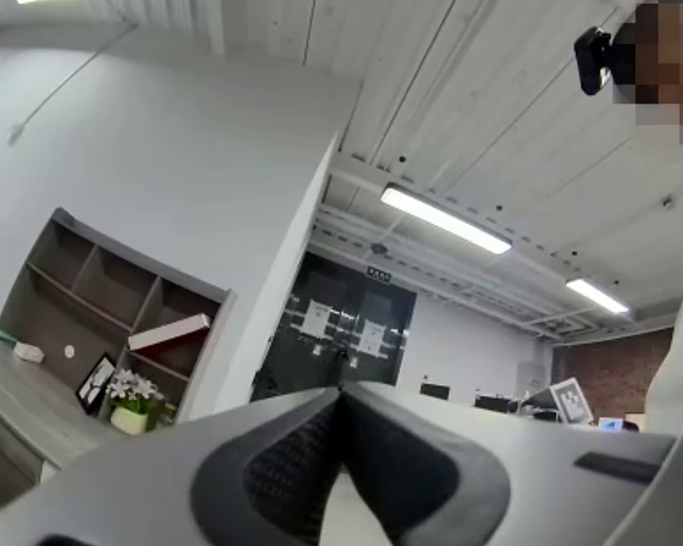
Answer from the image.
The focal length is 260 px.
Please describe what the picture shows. The picture shows a tilted, upward-looking view of an office-like room with a white ceiling, dark double doors, a shelving unit holding a few objects beside a potted flower, and a gripper's dark fingers in the foreground.
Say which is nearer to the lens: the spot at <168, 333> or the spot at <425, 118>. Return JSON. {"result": "spot at <168, 333>"}
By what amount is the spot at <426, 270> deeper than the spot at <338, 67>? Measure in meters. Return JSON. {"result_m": 2.05}
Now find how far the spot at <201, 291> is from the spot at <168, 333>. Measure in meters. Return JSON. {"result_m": 0.19}
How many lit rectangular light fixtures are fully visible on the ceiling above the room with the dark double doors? Two lit rectangular light fixtures are fully visible there.
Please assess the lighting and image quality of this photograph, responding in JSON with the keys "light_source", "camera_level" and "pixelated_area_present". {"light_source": "artificial ceiling lights", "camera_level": "tilted", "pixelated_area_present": true}
